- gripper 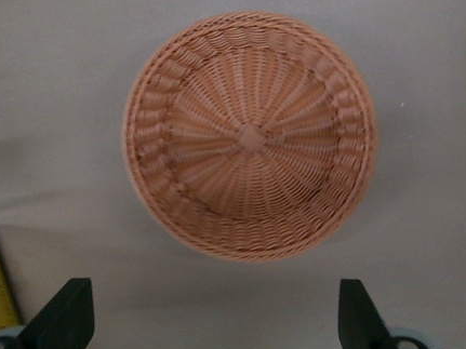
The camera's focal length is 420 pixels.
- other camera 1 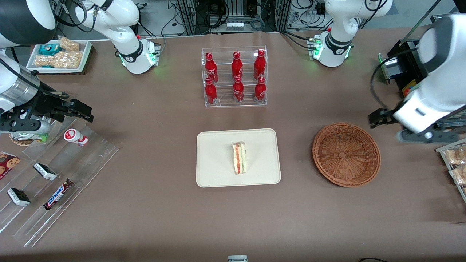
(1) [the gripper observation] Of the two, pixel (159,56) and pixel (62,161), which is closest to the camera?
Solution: pixel (159,56)
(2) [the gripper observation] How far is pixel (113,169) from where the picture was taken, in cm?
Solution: 56.0
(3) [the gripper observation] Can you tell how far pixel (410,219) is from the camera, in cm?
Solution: 54.4
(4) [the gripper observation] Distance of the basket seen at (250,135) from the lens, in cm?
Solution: 52.3
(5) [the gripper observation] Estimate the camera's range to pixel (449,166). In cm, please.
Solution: 52.1
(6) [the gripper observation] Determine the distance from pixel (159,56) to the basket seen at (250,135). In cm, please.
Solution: 14.5
